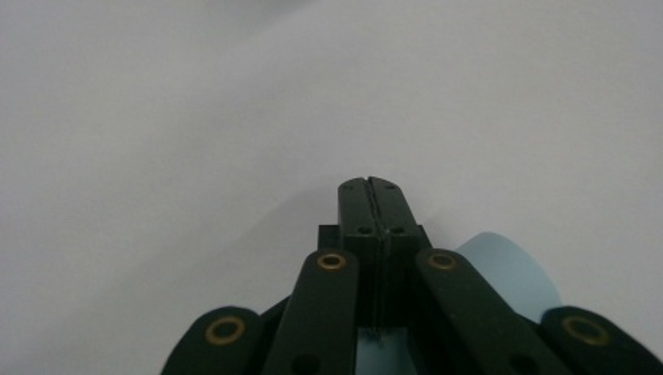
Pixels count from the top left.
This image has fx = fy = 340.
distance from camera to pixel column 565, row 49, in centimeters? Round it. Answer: roughly 15 centimeters
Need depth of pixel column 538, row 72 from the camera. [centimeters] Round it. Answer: roughly 15 centimeters
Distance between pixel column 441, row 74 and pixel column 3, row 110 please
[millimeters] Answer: roughly 180 millimeters
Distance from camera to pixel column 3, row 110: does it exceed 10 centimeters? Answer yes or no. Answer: yes
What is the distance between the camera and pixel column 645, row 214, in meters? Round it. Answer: roughly 0.12 meters
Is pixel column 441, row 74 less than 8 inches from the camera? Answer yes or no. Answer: yes
